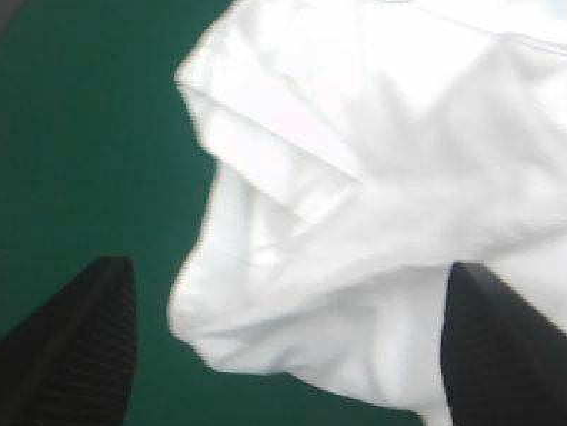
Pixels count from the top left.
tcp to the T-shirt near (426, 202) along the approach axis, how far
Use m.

0.08 metres.

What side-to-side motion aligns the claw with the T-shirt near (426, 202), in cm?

4 centimetres right.

